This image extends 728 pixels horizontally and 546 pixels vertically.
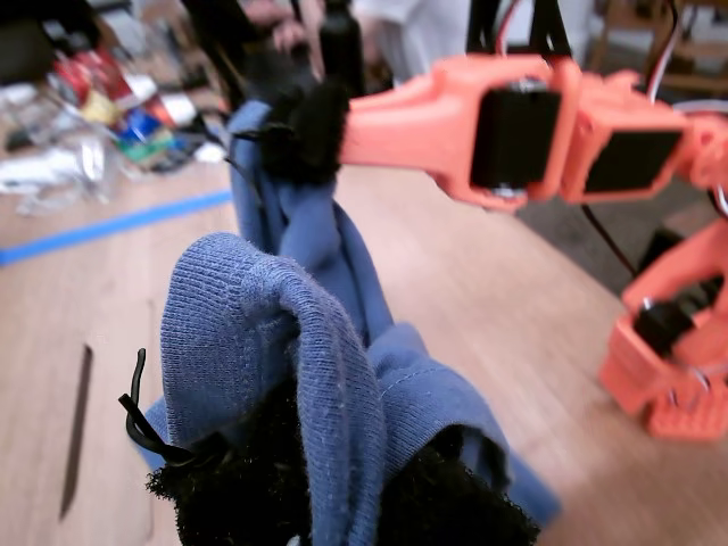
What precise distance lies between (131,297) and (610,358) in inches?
24.41

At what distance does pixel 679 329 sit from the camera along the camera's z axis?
0.277 meters

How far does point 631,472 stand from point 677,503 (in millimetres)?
36

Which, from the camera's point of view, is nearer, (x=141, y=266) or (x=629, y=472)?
(x=629, y=472)

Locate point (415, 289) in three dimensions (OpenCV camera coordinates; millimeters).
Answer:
(70, 29, 554)

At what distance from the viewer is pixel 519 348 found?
1.481 ft

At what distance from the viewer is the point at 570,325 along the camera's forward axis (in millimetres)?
468

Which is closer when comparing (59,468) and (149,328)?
(59,468)

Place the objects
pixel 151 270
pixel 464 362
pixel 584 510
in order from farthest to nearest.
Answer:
pixel 151 270, pixel 464 362, pixel 584 510

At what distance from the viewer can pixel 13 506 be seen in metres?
0.365

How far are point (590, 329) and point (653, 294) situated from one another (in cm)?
18.0

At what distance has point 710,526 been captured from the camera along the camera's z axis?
0.296 m

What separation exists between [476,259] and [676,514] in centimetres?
35.9

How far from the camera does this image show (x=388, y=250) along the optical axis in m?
0.631

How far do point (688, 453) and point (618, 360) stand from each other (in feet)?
0.347

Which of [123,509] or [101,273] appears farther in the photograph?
[101,273]

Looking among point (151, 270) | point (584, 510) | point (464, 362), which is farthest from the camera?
point (151, 270)

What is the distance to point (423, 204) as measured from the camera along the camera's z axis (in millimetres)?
680

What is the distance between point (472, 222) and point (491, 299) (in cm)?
19.0

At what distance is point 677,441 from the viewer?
348 millimetres

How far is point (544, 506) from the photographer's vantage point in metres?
0.324

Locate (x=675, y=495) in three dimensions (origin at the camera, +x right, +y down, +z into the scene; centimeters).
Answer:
(25.2, 18.5, 31.7)

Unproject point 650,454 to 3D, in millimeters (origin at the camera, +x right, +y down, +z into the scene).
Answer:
(250, 163, 345)
